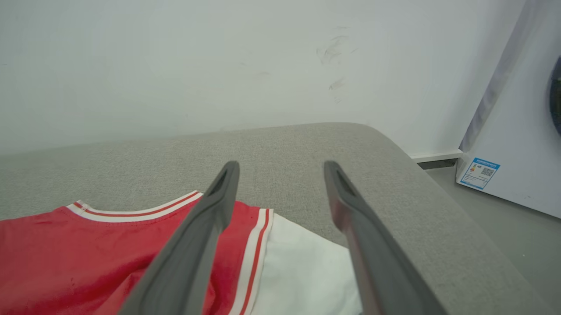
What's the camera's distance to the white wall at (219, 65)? About 54.1 centimetres.
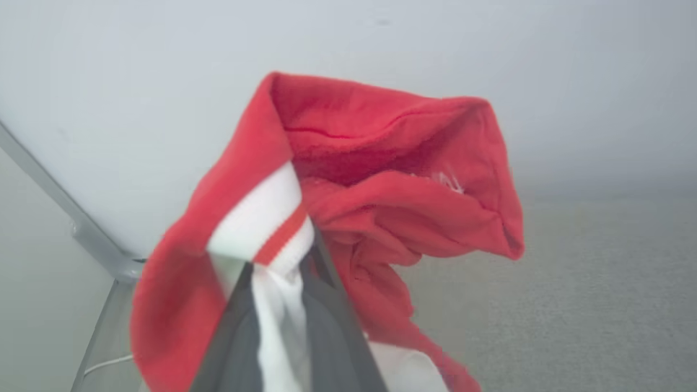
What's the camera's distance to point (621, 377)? About 28.1 centimetres.
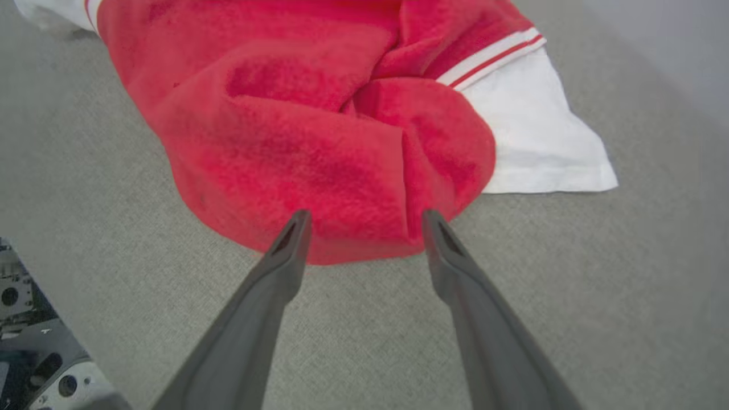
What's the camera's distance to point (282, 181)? About 13.5 centimetres.
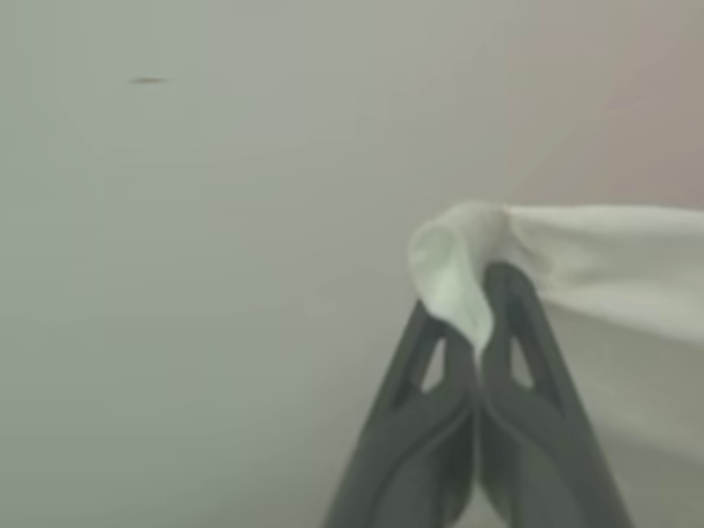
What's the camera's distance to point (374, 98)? About 38.2 centimetres.
